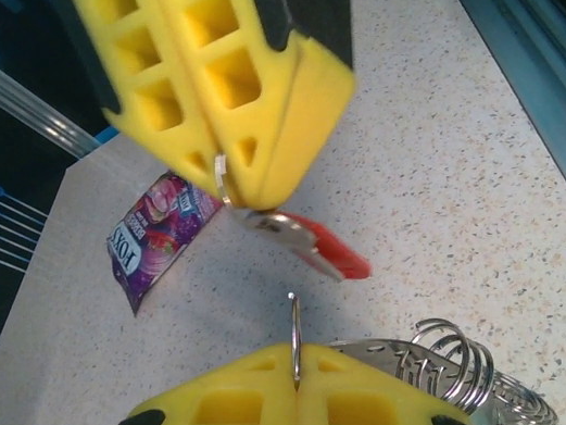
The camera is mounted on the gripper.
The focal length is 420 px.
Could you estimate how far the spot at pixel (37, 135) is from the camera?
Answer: 78.2cm
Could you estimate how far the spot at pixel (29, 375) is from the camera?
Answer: 50.4cm
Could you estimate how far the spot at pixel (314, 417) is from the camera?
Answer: 6.4cm
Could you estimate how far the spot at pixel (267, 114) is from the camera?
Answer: 8.3cm
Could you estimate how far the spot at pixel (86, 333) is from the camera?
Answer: 47.9cm
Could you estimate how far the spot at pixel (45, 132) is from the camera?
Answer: 78.5cm
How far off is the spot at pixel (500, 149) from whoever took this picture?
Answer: 29.1cm
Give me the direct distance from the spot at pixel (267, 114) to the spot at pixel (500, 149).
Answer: 26.1cm
